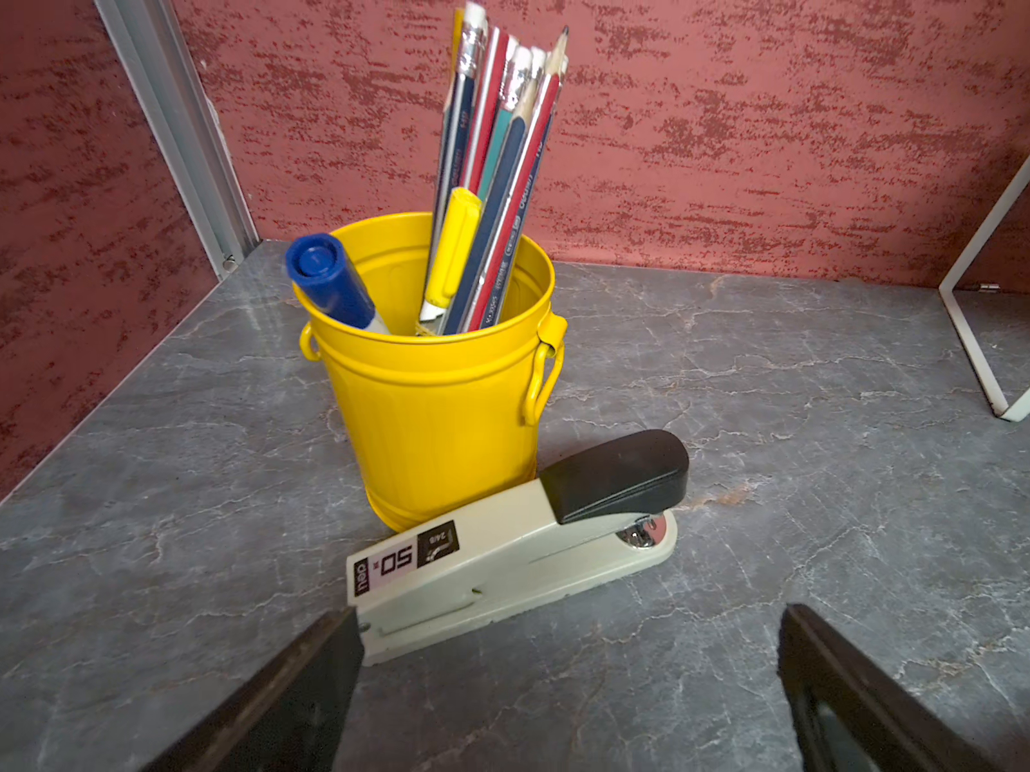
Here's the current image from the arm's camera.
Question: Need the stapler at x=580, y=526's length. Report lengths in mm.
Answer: 137 mm

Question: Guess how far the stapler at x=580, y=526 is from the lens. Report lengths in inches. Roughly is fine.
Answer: 7 in

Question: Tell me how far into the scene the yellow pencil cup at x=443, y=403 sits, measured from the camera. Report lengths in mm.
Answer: 155 mm

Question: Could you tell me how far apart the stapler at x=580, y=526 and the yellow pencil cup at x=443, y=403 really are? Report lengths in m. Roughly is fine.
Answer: 0.07 m

